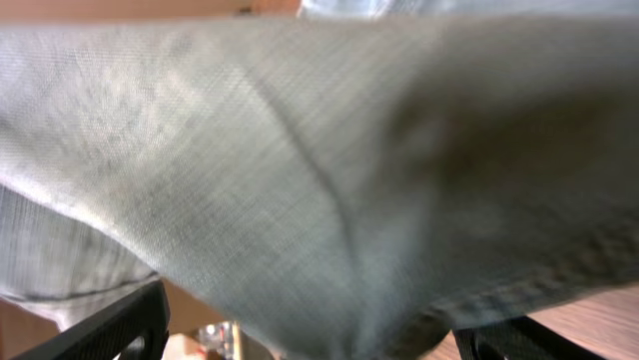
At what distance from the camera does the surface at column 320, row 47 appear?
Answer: 84 millimetres
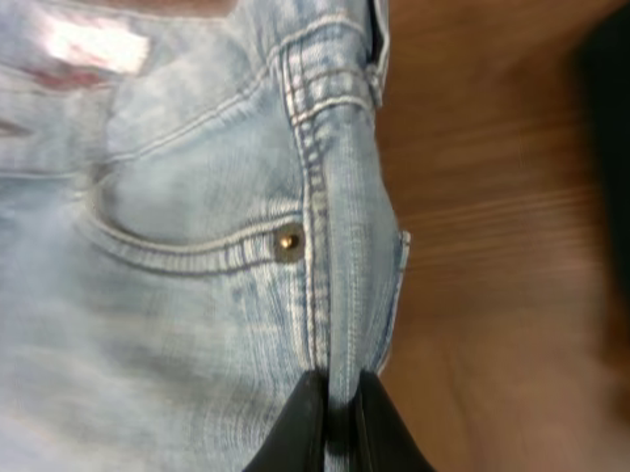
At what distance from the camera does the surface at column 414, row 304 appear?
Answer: 156 millimetres
